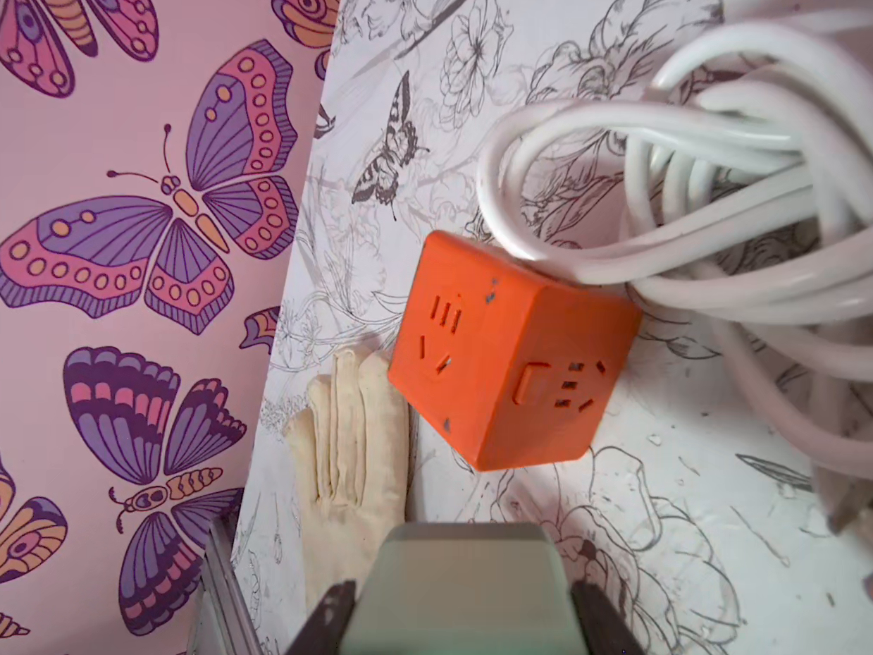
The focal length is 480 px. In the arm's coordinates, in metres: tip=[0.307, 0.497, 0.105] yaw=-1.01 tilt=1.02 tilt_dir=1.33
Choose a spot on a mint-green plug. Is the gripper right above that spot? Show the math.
Mint-green plug: pixel (461, 588)
Where the gripper would land: (680, 548)
Gap right in the image ≈ 0.010 m (measured in the arm's xy plane; from this camera angle, the point appears left of the landing spot)
Gap up in the image ≈ 0.008 m (measured in the arm's xy plane; from this camera angle, the point appears below the landing spot)
Image right, in the arm's axes = (cos(yaw), sin(yaw)) = (cos(-1.01), sin(-1.01)) = (0.532, -0.847)
Image up, in the arm's axes = (-sin(yaw), cos(yaw)) = (0.847, 0.532)
Move = gap right · image right + gap up · image up = 0.010 · (0.532, -0.847) + 0.008 · (0.847, 0.532) = (0.012, -0.004) m
Target = tip + move = (0.307, 0.497) + (0.012, -0.004) = (0.319, 0.493) m
Length of the move = √(0.012² + (-0.004)²) = 0.013 m
Lined up (within 0.02 m)? 0.013 < 0.02, so yes
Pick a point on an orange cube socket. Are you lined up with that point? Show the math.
Orange cube socket: pixel (501, 352)
Where the gripper would land: (680, 548)
Gap right in the image ≈ -0.019 m
Gap up in the image ≈ 0.056 m
Image right, in the arm's axes = (cos(yaw), sin(yaw)) = (cos(-1.01), sin(-1.01)) = (0.532, -0.847)
Image up, in the arm's axes = (-sin(yaw), cos(yaw)) = (0.847, 0.532)
Move = gap right · image right + gap up · image up = -0.019 · (0.532, -0.847) + 0.056 · (0.847, 0.532) = (0.037, 0.046) m
Target = tip + move = (0.307, 0.497) + (0.037, 0.046) = (0.344, 0.543) m
Length of the move = √(0.037² + 0.046²) = 0.059 m
Lined up (within 0.02 m)? 0.059 ≥ 0.02, so no
